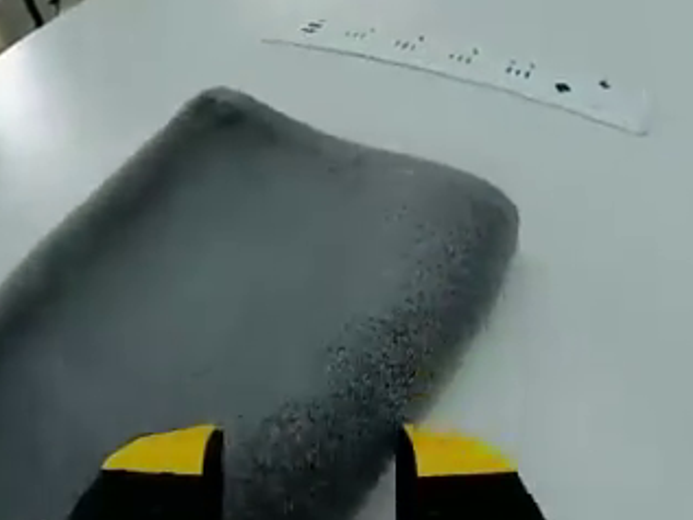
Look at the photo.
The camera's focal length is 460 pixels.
Estimate the distance that separates the spot at x=460, y=341 and the spot at x=3, y=396. Answer in inches. -> 6.8 inches
Estimate the distance that separates the spot at x=178, y=230 and the spot at x=449, y=215. Answer in inches. -> 4.2 inches
Estimate the distance that separates the spot at x=272, y=300 and the spot at x=538, y=483. Answer in inches. -> 4.3 inches
i need the depth for the spot at x=272, y=300
Answer in inches. -> 6.0 inches
Which one is deeper in the image, the spot at x=178, y=230 or the spot at x=630, y=468? -> the spot at x=178, y=230
Say the depth of the spot at x=3, y=396. Answer in inches. -> 5.5 inches
